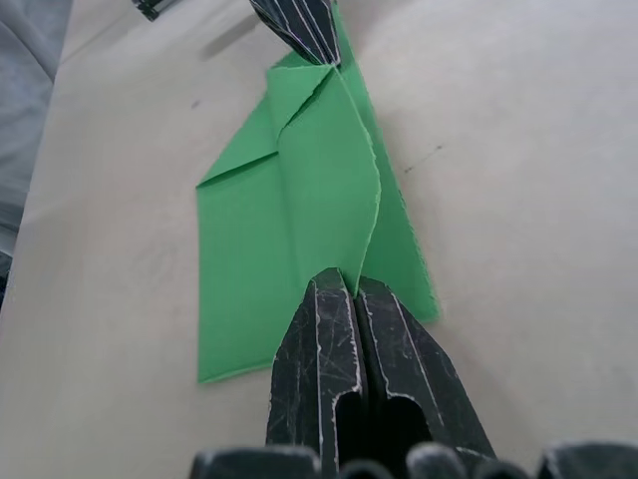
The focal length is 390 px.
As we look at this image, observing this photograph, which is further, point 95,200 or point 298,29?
point 95,200

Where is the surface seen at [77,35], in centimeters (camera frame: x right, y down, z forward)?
(-17.7, -14.7, 28.3)

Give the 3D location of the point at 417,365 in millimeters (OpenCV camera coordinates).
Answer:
(16, 21, 63)

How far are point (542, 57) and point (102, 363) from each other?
17.0 centimetres

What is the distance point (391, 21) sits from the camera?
15.1cm

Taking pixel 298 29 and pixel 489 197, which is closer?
pixel 489 197

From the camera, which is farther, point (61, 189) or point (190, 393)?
point (61, 189)

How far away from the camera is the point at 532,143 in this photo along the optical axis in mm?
105

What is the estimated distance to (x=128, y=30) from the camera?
0.25 m

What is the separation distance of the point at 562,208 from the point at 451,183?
28 millimetres

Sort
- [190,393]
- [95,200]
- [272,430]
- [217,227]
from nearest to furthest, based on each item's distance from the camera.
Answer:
[272,430] → [190,393] → [217,227] → [95,200]

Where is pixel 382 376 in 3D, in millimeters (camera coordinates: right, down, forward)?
(10, 22, 60)

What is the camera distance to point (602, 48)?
0.362 ft

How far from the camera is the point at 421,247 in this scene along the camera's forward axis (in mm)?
104

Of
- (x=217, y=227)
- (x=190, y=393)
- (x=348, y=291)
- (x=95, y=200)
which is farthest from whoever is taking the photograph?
(x=95, y=200)

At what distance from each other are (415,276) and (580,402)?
4.3 cm

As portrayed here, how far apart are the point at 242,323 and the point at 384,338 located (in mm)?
60

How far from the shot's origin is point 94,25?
281 millimetres

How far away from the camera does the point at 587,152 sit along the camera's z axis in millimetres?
99

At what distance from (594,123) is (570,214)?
28 mm

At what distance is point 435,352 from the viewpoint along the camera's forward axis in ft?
0.23

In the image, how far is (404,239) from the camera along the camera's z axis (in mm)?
106

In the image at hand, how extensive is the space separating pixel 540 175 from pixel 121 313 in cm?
13.9
